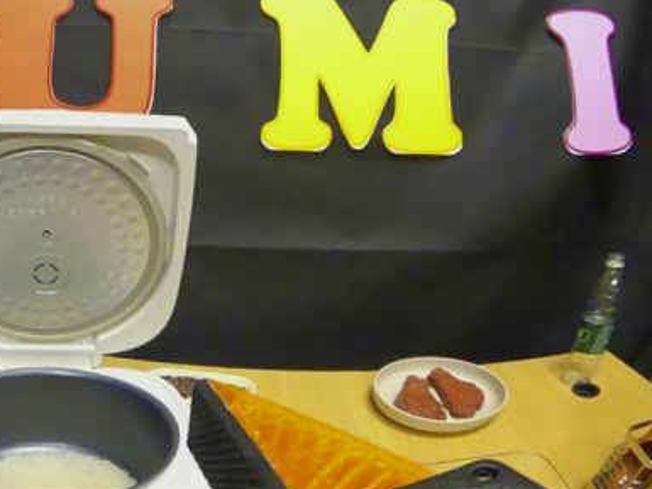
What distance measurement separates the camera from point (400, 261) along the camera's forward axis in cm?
94.0

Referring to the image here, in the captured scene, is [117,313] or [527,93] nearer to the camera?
[117,313]

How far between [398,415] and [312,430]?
590 millimetres

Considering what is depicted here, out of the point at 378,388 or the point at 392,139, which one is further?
the point at 392,139

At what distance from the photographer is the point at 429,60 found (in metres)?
0.888

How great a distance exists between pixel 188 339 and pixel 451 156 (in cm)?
56.6

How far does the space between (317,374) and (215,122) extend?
1.554 feet

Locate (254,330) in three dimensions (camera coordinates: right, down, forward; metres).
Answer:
(-0.113, 0.166, 0.913)

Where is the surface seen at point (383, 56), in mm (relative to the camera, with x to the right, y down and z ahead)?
(116, -342, 867)

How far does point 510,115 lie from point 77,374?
2.773 ft

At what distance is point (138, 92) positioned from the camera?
0.771m

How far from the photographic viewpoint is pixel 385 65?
34.28 inches

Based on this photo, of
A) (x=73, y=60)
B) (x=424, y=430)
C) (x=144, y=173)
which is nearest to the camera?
(x=144, y=173)

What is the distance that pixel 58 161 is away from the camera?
1.136ft

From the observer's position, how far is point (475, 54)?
90.5 cm

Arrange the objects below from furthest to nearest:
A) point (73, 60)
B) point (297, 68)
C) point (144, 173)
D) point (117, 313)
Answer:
point (297, 68) → point (73, 60) → point (117, 313) → point (144, 173)

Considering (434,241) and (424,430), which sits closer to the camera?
(424,430)

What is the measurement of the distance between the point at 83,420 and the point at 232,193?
52.4 centimetres

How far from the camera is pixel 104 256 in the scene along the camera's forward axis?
399 millimetres

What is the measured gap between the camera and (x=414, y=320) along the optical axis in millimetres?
975

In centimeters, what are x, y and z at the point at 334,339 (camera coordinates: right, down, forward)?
(2.4, 18.7, 95.2)

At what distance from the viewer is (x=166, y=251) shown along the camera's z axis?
16.53 inches

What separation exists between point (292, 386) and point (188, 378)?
15.3 cm
